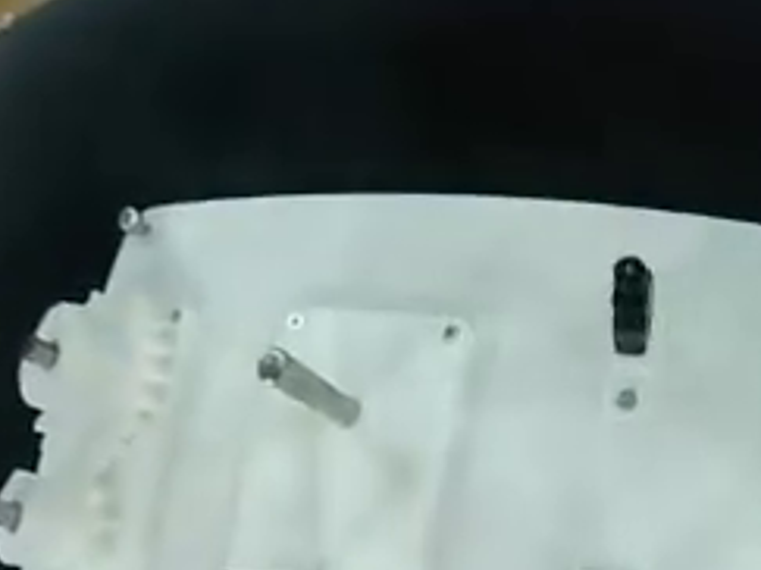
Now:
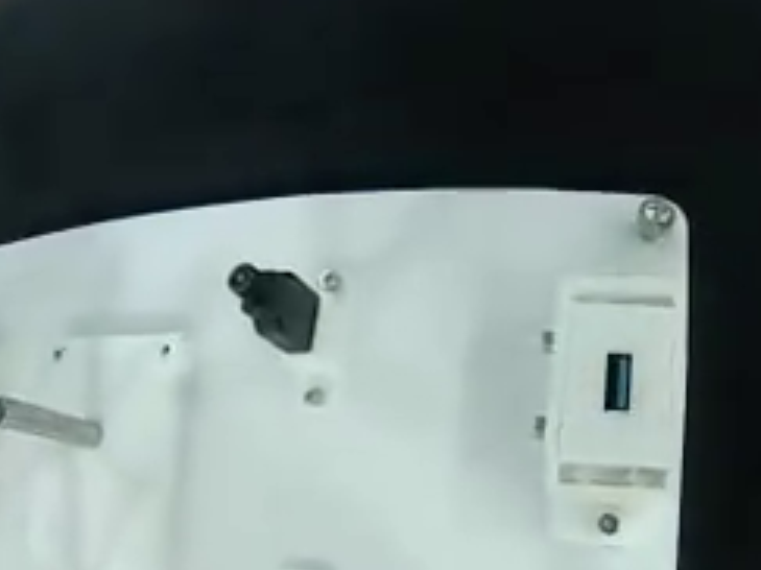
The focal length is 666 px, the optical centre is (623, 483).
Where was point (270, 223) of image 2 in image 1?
[556, 225]
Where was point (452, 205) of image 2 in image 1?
[750, 238]
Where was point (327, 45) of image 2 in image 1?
[588, 61]
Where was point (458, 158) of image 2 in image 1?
[743, 194]
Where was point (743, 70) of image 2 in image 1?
out of view
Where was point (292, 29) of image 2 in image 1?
[545, 39]
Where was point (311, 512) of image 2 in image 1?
[614, 513]
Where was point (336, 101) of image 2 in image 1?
[609, 118]
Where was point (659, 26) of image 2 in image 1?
out of view
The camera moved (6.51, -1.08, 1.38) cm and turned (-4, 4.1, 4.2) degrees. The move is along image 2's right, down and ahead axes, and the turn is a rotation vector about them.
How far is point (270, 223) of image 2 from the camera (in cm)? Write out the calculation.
Same point in image 1: (556, 225)
Lens distortion: too large to triangulate
Estimated depth ≈ 16.4 cm
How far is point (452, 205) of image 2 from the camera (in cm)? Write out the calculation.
Same point in image 1: (750, 238)
Lens distortion: too large to triangulate
Estimated depth ≈ 16.6 cm
